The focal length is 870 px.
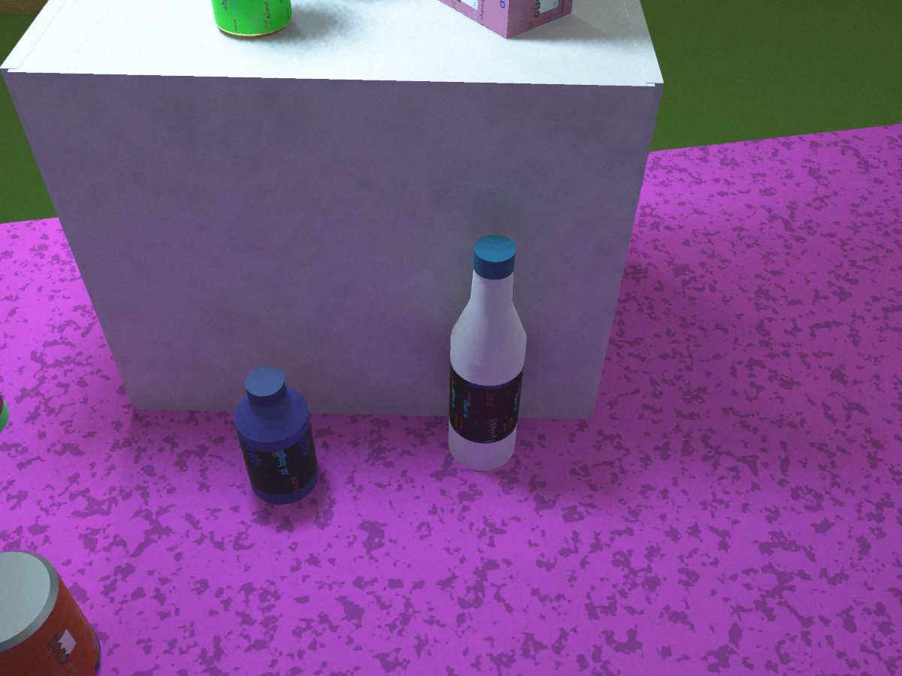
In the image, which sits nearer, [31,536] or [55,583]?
[55,583]

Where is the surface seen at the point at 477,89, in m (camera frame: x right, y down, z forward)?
(0.017, -0.161, 0.564)

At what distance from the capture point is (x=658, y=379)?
845 mm

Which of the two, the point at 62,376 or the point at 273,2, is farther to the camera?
the point at 62,376

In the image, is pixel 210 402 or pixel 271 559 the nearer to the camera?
pixel 271 559

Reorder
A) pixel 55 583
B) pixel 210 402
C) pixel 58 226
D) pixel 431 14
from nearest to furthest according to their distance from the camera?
pixel 55 583 < pixel 431 14 < pixel 210 402 < pixel 58 226

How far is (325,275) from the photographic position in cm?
68.4

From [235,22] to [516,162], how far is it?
211 millimetres

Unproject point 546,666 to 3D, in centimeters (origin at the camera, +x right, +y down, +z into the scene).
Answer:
(7.1, 24.4, 64.8)

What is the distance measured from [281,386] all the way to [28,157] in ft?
7.14

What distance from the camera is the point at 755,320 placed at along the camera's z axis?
2.964 ft

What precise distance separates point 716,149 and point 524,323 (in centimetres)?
53.6

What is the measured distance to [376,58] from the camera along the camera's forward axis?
58.0 cm

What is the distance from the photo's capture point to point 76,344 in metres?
0.86

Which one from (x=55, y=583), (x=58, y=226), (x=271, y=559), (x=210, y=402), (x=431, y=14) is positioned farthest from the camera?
(x=58, y=226)

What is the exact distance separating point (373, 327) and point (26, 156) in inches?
84.90

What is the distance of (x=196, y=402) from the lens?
801 millimetres

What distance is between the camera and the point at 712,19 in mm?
3122

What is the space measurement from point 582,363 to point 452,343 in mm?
135

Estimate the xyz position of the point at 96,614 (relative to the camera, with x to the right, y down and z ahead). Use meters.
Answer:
(-0.272, 0.212, 0.671)

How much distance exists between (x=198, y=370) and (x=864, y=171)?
0.84 meters

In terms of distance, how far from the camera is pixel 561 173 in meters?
0.61

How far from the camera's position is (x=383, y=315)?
0.71m
